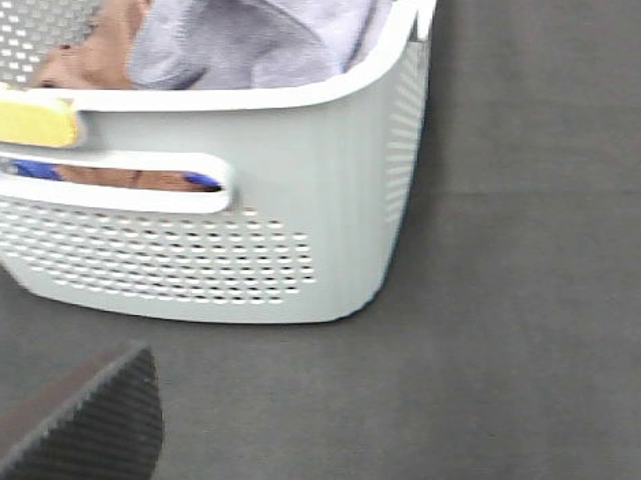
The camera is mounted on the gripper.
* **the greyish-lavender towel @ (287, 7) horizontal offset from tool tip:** 9cm to the left
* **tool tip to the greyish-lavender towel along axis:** 39cm
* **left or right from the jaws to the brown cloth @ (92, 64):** left
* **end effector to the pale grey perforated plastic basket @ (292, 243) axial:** 20cm
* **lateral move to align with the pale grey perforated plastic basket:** 6cm to the left
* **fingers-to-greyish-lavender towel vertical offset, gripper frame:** 3cm up
